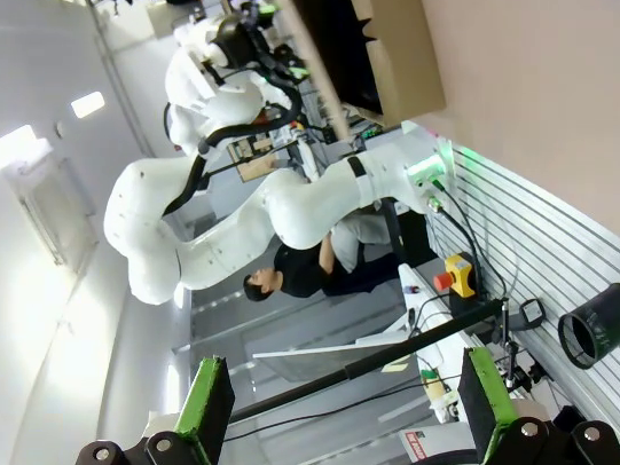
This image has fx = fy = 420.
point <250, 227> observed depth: 3 feet
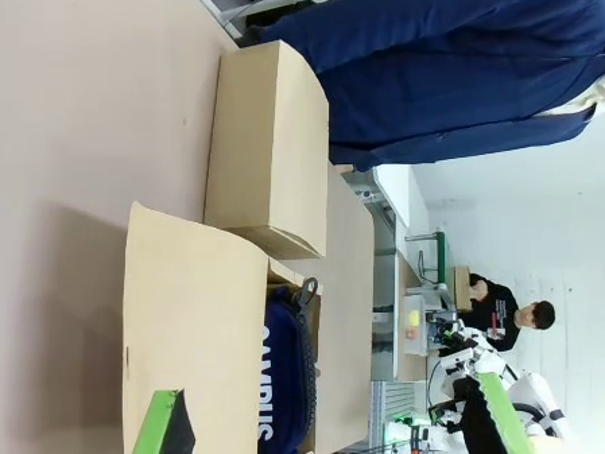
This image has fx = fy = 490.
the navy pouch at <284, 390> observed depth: 2 feet
